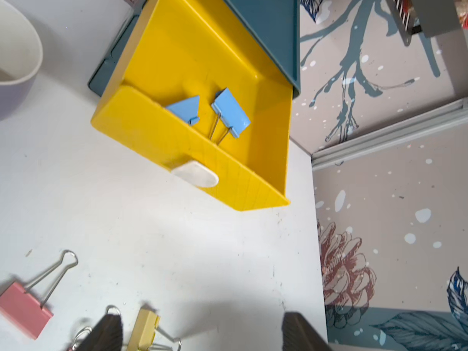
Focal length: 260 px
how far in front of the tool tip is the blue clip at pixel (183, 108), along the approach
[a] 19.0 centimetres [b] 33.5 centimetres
[a] 19.0 centimetres
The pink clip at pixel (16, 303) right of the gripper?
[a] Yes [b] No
[b] No
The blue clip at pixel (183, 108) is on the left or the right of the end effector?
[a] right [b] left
[b] left
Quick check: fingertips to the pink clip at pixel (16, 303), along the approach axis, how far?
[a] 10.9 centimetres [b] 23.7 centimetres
[a] 10.9 centimetres
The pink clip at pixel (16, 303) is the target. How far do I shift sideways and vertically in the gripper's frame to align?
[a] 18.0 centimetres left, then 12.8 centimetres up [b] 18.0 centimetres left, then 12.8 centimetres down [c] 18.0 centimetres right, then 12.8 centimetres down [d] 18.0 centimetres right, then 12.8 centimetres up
[b] 18.0 centimetres left, then 12.8 centimetres down
